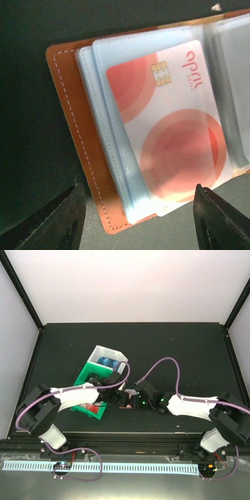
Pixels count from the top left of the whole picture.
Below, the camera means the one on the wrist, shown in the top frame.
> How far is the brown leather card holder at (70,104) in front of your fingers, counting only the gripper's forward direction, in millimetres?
Around 23 mm
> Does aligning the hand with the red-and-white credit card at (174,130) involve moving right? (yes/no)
Yes
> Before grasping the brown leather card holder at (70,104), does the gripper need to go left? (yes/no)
Yes
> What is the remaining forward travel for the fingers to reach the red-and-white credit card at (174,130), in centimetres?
Around 2.6 cm
